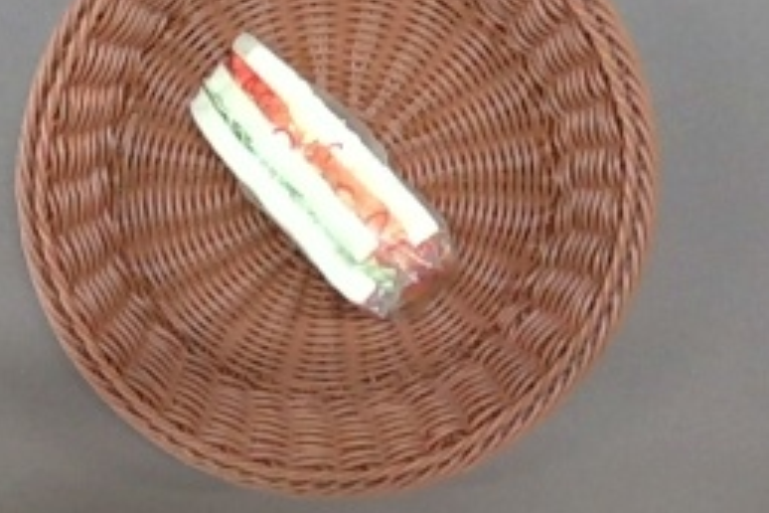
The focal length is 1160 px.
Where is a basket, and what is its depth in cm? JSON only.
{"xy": [126, 314], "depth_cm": 57.8}
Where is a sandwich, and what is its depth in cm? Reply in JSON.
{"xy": [320, 177], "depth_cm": 48.5}
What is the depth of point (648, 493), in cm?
62.2
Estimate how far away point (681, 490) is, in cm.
62.1
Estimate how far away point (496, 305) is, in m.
0.58
